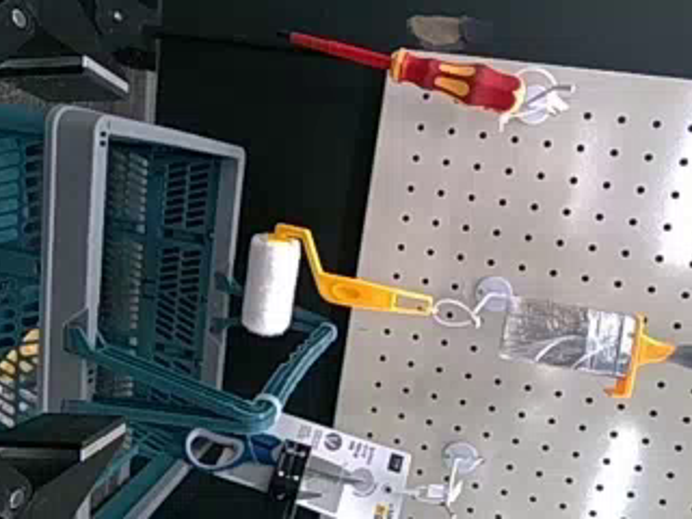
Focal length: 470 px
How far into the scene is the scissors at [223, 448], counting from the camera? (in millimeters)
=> 435 mm.
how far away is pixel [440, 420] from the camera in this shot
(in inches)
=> 18.9 in.
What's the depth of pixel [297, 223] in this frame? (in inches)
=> 20.1 in.
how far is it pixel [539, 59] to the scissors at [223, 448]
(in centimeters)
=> 48.7 cm.
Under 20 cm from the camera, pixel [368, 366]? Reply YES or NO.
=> NO.
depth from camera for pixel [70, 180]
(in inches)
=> 10.1 in.
